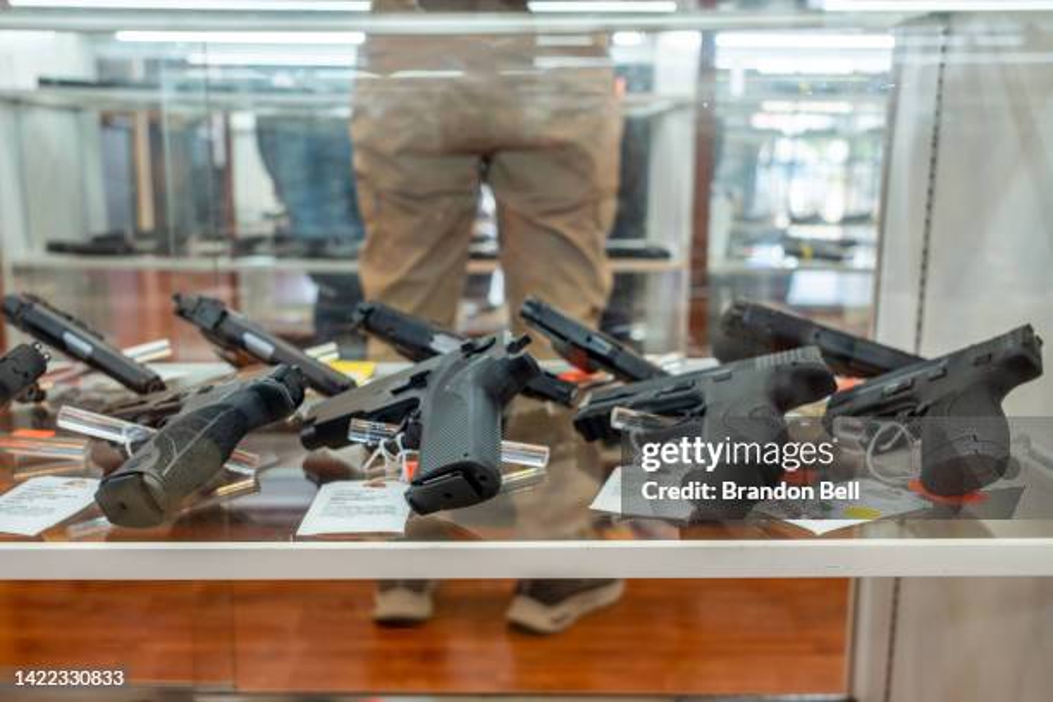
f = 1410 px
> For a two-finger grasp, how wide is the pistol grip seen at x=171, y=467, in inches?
1.8
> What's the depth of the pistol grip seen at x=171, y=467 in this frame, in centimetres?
97.0
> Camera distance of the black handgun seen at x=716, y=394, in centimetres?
105.5
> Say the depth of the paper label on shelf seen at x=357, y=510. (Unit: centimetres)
101.9
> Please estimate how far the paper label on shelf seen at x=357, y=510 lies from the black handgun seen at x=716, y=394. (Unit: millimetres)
280
